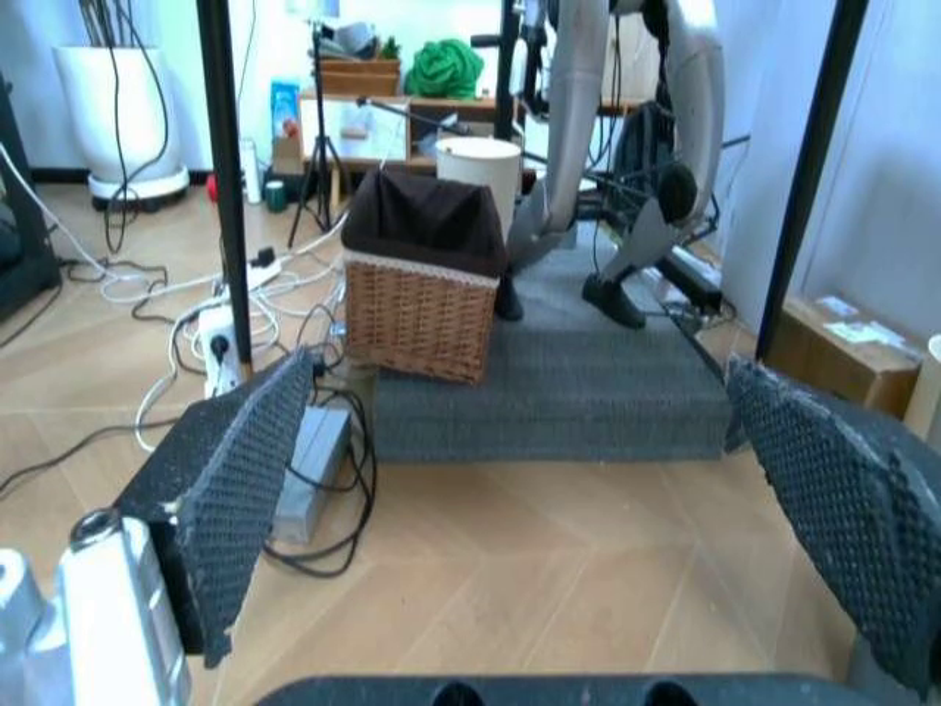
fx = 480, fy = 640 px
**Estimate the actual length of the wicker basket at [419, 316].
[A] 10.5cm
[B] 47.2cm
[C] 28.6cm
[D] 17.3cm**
[C]

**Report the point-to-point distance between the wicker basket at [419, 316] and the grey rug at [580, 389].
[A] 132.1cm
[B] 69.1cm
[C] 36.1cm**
[C]

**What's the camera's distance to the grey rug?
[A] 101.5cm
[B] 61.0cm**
[A]

